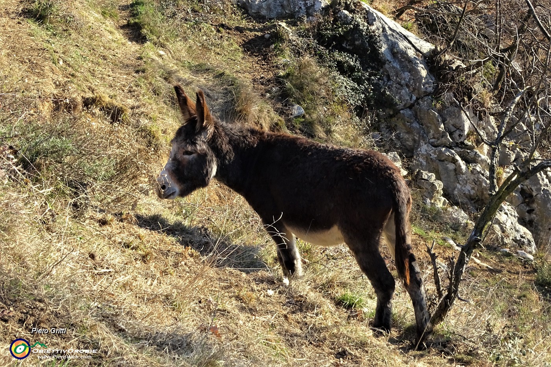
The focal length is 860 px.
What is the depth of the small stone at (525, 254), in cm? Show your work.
Edges: (516, 251), (534, 258)
Actual span ≈ 43.0 cm
Span in pixels = √((534 - 516)² + (258 - 251)²) = 19 px
Depth = focal length × actual span / span in pixels = 860 × 43.0 / 19 = 1946.3 cm
